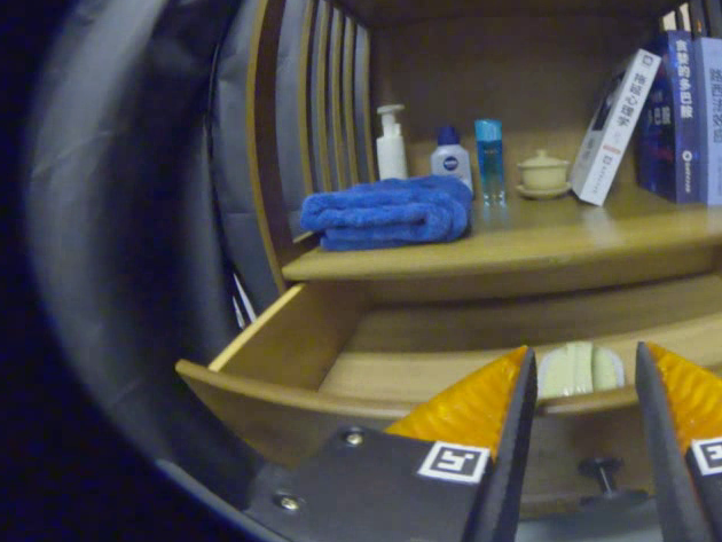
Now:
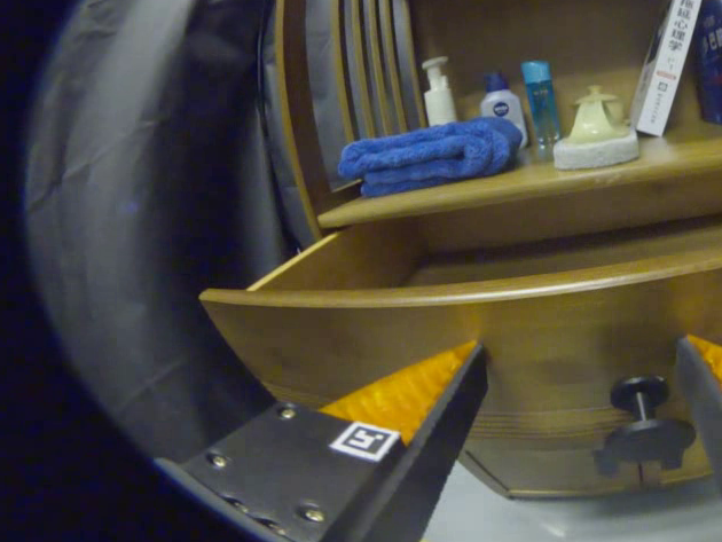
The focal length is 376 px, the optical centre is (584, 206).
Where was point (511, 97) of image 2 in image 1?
[461, 152]
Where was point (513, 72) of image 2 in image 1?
[466, 127]
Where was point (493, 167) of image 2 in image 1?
[452, 236]
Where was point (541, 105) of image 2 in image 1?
[489, 164]
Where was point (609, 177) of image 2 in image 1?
[561, 257]
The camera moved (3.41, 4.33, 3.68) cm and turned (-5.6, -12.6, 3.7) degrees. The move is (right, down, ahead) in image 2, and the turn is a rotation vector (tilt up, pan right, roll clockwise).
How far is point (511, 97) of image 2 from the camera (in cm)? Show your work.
Same point in image 1: (461, 152)
Lens distortion: too large to triangulate
Depth ~ 53.7 cm
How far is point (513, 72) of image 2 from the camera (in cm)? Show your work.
Same point in image 1: (466, 127)
Lens distortion: too large to triangulate
Depth ~ 58.8 cm
